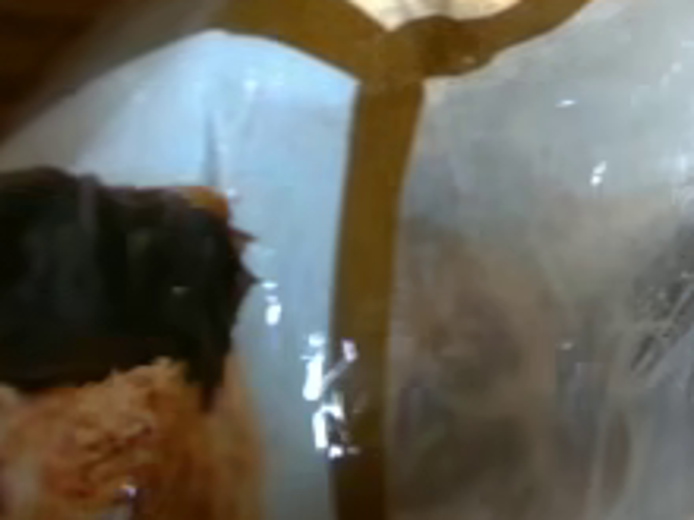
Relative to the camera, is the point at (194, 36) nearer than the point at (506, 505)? Yes
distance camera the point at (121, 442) ~7.4 cm
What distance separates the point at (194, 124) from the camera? ~7.8 cm
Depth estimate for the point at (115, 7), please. ~8.6 cm
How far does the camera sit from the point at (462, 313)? ~9.4 cm
